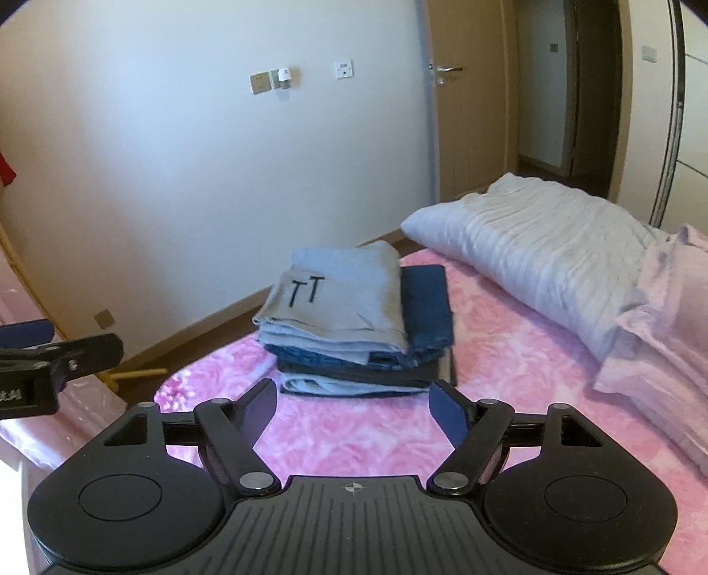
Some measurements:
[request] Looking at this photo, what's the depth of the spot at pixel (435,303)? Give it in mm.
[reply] 499
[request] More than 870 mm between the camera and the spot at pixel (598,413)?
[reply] No.
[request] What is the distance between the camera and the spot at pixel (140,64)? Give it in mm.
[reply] 824
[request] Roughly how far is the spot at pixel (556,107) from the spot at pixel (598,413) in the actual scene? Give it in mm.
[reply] 3322
